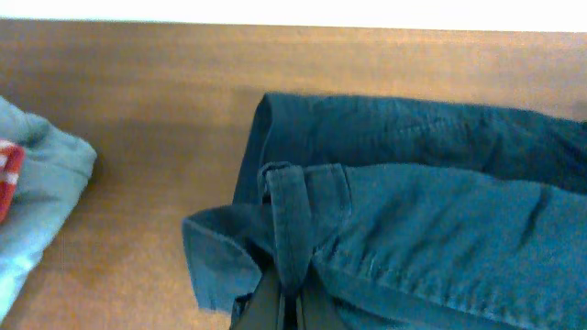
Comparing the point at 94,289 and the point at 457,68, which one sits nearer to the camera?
the point at 94,289

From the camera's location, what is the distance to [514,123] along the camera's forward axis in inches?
11.51

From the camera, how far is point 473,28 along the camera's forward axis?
35.9cm

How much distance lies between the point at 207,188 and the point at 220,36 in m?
0.20

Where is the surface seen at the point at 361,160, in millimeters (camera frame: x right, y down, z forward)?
(60, -4, 272)

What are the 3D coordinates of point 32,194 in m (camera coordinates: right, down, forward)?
(-0.215, 0.024, 0.241)

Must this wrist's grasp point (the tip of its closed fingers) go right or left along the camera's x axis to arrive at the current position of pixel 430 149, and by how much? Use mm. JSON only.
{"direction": "right", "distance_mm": 126}

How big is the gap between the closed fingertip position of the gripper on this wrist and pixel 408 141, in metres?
0.22

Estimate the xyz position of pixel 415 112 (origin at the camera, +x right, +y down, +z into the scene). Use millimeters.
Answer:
(119, -53, 296)

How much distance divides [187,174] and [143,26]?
22.2 cm

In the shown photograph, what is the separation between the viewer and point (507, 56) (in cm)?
34.1

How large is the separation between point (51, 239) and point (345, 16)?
1.251 feet

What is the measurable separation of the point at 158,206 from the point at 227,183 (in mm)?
68

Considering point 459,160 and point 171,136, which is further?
point 171,136

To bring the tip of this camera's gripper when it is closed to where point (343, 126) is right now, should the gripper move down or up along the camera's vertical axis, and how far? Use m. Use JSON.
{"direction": "up", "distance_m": 0.072}

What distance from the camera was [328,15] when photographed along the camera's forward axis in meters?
0.36

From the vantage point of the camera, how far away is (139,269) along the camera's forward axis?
260mm

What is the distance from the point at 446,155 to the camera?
273 mm

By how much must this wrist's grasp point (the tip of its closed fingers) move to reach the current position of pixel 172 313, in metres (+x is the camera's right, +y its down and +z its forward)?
(-0.101, 0.089, 0.150)

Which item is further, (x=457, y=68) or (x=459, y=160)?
(x=457, y=68)

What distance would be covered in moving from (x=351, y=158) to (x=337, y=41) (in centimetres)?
16.6

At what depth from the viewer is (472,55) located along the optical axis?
0.34 metres

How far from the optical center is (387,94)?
32.5 centimetres

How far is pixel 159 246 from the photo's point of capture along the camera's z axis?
26.7cm
